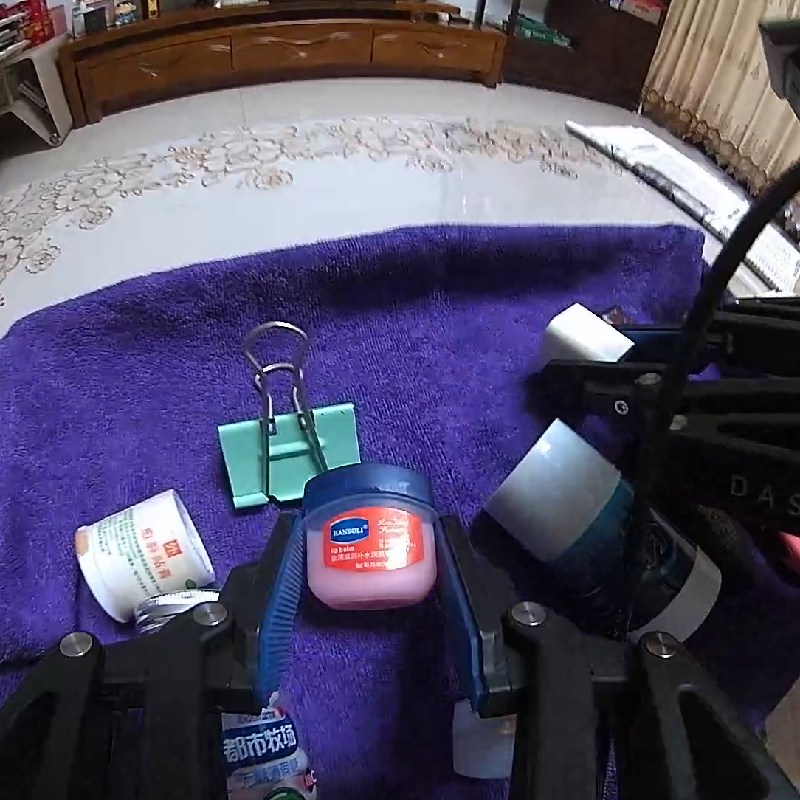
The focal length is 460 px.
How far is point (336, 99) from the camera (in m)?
1.347
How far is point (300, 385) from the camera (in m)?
0.156
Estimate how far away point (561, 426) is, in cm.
12.0
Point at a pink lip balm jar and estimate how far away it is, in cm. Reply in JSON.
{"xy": [367, 514], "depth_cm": 11.1}
